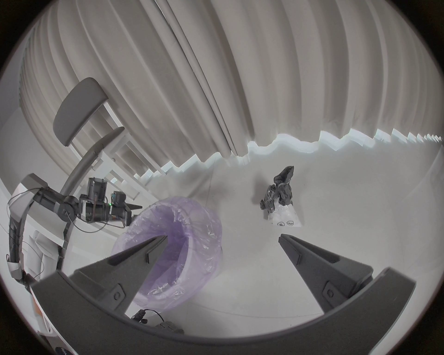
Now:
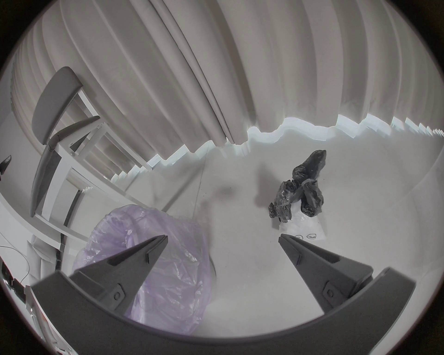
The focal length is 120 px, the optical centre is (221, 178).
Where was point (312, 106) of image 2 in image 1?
[299, 126]
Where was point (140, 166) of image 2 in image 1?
[154, 170]
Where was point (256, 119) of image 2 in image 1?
[254, 135]
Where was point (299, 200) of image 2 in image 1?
[278, 196]
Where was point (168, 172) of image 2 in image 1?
[181, 177]
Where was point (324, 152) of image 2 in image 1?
[292, 167]
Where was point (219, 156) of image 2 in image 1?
[224, 165]
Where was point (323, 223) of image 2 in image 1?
[300, 214]
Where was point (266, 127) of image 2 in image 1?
[262, 142]
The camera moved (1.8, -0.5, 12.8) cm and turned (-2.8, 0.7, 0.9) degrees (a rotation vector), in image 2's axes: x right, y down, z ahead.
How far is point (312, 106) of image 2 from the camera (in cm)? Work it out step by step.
Match in image 1: (299, 126)
Lens distortion: too large to triangulate
Depth ≈ 33.7 cm
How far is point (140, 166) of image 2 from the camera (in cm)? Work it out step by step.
Match in image 1: (154, 170)
Lens distortion: too large to triangulate
Depth ≈ 70.5 cm
